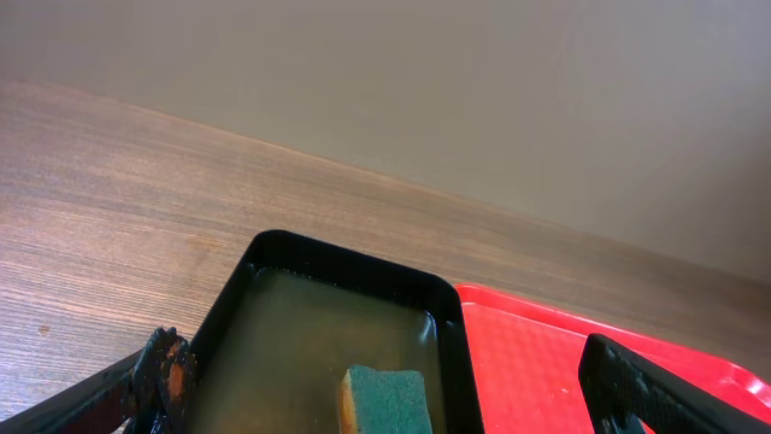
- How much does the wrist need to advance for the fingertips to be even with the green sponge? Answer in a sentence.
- Along where the gripper points, the separation between its tips and the green sponge is 95 mm.
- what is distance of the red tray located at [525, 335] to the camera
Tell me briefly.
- The depth of the red tray is 395 mm.
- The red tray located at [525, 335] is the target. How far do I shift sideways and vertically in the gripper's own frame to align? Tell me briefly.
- Shift 141 mm right and 209 mm down.
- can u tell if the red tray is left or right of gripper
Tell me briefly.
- The red tray is positioned to the gripper's right.
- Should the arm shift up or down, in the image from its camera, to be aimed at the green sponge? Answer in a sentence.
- To point straight at the green sponge, the robot's hand shifts in its camera picture down.
